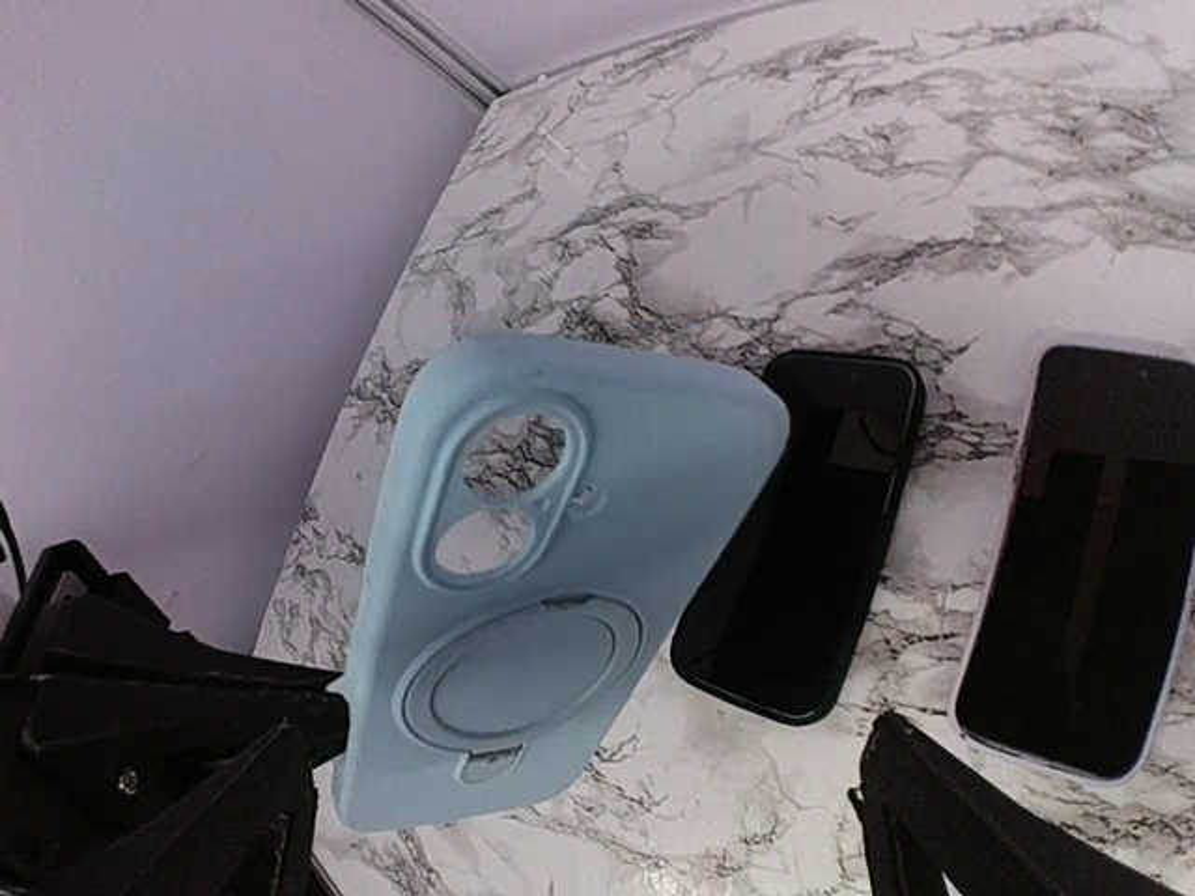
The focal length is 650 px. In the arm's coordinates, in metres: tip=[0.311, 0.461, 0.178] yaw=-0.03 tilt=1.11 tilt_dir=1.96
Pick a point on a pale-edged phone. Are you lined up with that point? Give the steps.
Pale-edged phone: at (1083, 560)
Going straight down, the gripper lands at: (866, 745)
Error right in the image ≈ 0.092 m
Error up in the image ≈ 0.044 m
Image right, in the arm's axes = (cos(yaw), sin(yaw)) = (cos(-0.03), sin(-0.03)) = (1.000, -0.030)
Image up, in the arm's axes = (-sin(yaw), cos(yaw)) = (0.030, 1.000)
Move = error right × image right + error up × image up = 0.092 × (1.000, -0.030) + 0.044 × (0.030, 1.000) = (0.093, 0.041) m
New position = tip + move = (0.311, 0.461) + (0.093, 0.041) = (0.404, 0.502) m
Length of the move = √(0.093² + 0.041²) = 0.102 m
Lined up (within 0.02 m)? 0.102 ≥ 0.02, so no
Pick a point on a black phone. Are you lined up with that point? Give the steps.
Black phone: at (803, 531)
Going straight down, the gripper lands at: (866, 745)
Error right in the image ≈ -0.010 m
Error up in the image ≈ 0.086 m
Image right, in the arm's axes = (cos(yaw), sin(yaw)) = (cos(-0.03), sin(-0.03)) = (1.000, -0.030)
Image up, in the arm's axes = (-sin(yaw), cos(yaw)) = (0.030, 1.000)
Move = error right × image right + error up × image up = -0.010 × (1.000, -0.030) + 0.086 × (0.030, 1.000) = (-0.007, 0.086) m
New position = tip + move = (0.311, 0.461) + (-0.007, 0.086) = (0.304, 0.547) m
Length of the move = √((-0.007)² + 0.086²) = 0.086 m
Lined up (within 0.02 m)? 0.086 ≥ 0.02, so no
